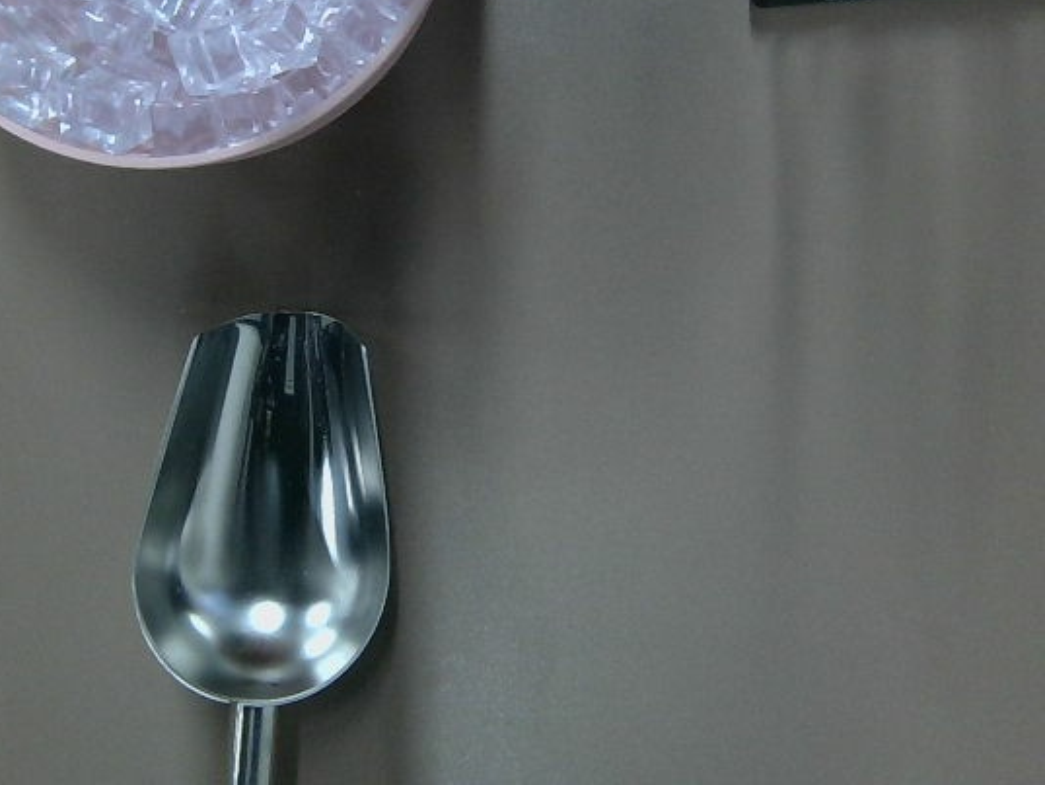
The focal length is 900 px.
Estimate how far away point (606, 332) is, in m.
0.366
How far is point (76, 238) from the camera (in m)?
0.383
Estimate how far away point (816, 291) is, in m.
0.359
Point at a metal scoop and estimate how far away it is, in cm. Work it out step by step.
Position in the image: (259, 575)
Endpoints: (139, 549), (388, 549)
Size in the image = 388 - 139 = 249 px
Physical size ≈ 9.5 cm
Depth = focal length × physical size / size in the image = 900 × 9.5 / 249 = 34.3 cm
